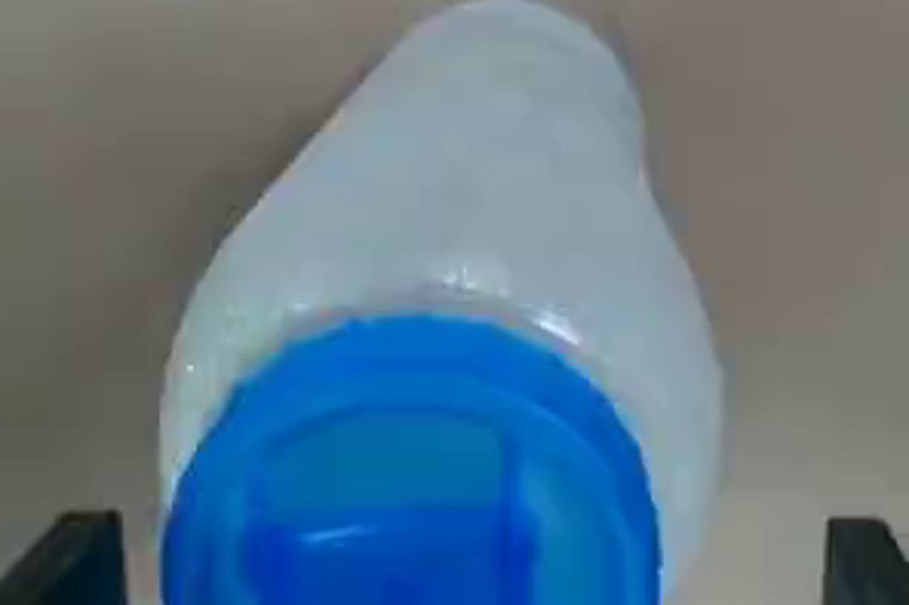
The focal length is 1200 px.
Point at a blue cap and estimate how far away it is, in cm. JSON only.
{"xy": [413, 591], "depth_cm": 13.0}
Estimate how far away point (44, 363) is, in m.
0.398
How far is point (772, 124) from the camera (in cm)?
37.7
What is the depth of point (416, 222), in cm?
17.4
